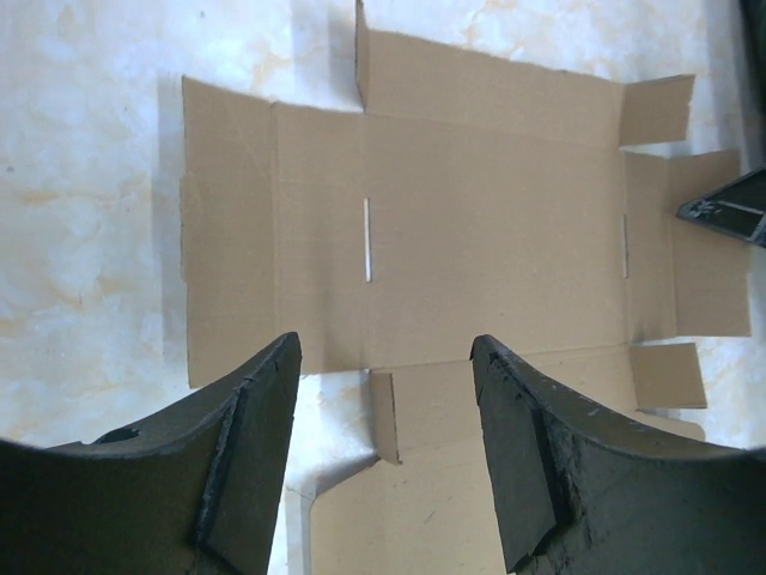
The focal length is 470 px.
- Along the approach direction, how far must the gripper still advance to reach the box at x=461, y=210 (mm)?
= 197
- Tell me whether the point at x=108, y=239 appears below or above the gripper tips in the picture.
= above
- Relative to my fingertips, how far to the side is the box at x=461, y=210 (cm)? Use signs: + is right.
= 5.3
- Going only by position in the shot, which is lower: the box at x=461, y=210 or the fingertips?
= the fingertips
